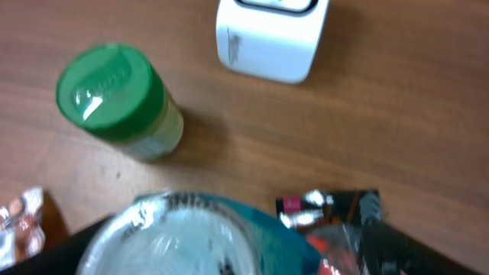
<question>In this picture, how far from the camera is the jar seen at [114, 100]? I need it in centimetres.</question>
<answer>15.9 cm</answer>
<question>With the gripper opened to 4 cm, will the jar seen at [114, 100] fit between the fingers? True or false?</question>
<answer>false</answer>
